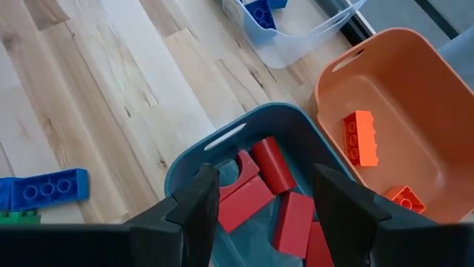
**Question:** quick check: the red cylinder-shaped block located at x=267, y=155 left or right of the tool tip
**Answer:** right

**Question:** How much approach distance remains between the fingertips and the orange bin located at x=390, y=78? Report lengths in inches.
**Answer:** 8.5in

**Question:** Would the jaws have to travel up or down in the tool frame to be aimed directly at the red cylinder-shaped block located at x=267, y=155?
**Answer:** down

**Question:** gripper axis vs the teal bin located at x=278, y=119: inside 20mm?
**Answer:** no

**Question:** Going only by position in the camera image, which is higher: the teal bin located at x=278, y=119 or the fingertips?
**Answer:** the teal bin located at x=278, y=119

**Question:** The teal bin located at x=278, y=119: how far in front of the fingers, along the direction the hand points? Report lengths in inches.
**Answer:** 5.5in

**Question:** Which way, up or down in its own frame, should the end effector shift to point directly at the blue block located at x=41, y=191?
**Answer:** down

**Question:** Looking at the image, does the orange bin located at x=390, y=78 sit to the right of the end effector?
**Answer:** yes

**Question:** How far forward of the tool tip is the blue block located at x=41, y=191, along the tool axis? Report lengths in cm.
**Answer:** 11.1cm

